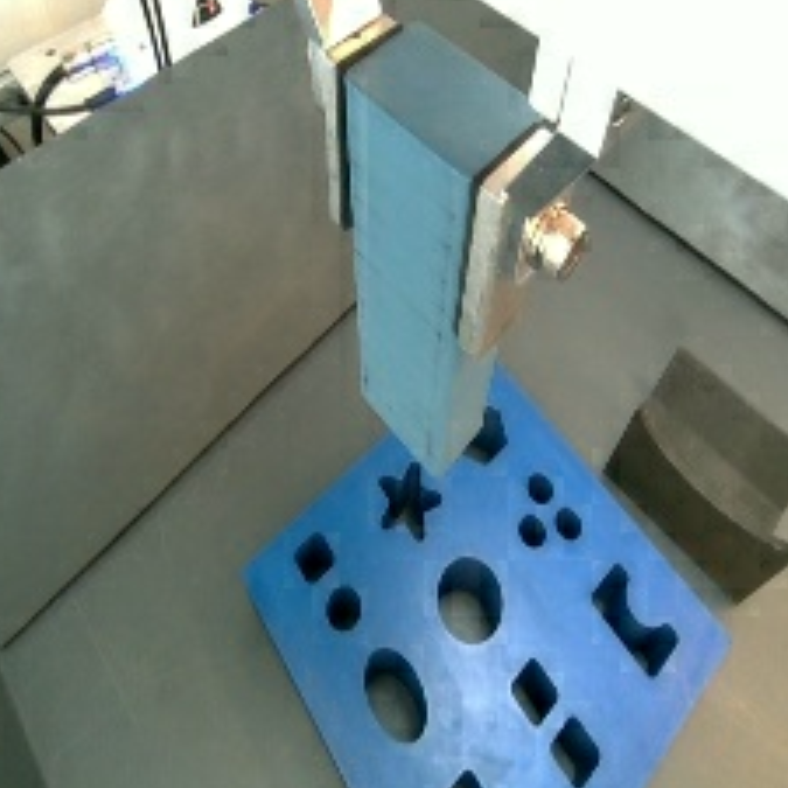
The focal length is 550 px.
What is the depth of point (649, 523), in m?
0.436
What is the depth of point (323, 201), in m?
0.500
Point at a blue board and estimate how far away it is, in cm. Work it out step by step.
Position in the image: (544, 653)
Opposite edges: (339, 765), (629, 521)
Size in pixels = √((629 − 339)² + (765 − 521)²) = 379 px
Real size ≈ 22.6 cm
Depth = focal length × real size / size in pixels = 550 × 22.6 / 379 = 32.8 cm
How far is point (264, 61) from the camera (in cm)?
45.8
